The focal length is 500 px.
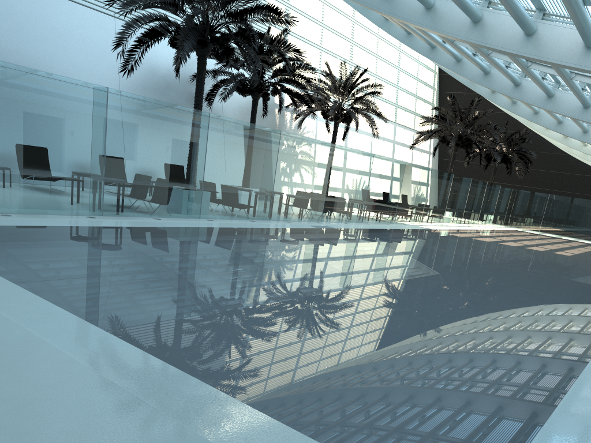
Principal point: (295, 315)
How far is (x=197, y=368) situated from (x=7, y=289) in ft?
8.58

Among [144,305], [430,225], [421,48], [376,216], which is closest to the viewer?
[144,305]

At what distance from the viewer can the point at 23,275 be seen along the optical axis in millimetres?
5840

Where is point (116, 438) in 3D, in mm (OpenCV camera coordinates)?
(-999, 691, 2813)

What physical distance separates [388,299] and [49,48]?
14.5 metres

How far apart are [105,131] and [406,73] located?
2981 cm

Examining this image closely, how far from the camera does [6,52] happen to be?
48.0 ft

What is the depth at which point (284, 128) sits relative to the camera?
2485cm

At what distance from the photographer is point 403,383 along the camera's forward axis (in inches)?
172

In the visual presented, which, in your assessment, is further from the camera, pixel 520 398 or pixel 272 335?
pixel 272 335

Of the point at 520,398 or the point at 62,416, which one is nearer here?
the point at 62,416

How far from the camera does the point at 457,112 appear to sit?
26937 mm

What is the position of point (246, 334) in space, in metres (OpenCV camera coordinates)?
(-0.49, 0.19, 5.00)

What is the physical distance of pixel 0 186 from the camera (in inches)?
366

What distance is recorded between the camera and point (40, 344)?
3910 millimetres

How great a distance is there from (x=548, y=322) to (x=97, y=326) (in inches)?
251

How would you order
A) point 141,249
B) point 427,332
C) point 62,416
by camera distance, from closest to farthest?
point 62,416, point 427,332, point 141,249

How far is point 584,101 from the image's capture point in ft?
40.3

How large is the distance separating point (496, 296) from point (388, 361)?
198 inches

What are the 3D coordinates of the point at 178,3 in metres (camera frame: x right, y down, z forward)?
(-2.89, -7.71, 12.45)

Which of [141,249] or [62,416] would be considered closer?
[62,416]

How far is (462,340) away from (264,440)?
361 centimetres

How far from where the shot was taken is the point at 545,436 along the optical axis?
375cm
